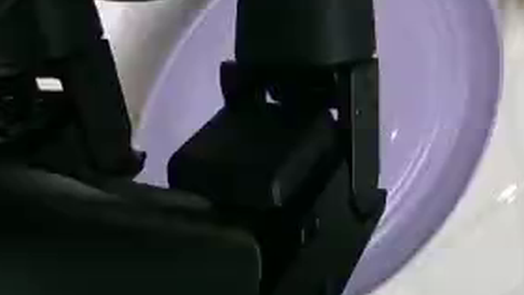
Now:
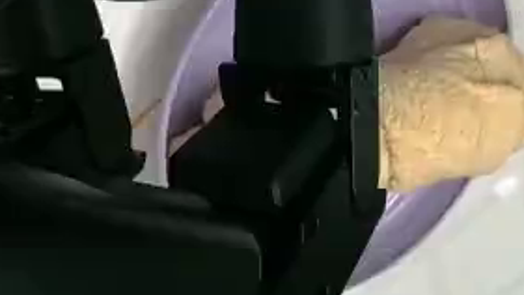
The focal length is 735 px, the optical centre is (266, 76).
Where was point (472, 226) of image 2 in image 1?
[462, 243]
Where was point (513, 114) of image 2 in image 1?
moved
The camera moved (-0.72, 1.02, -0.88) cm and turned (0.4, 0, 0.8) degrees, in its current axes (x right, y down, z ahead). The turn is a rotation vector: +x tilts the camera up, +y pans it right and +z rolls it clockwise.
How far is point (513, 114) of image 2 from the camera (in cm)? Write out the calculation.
In image 1: it moved, so can't triangulate
Depth by eye ≈ 33.8 cm
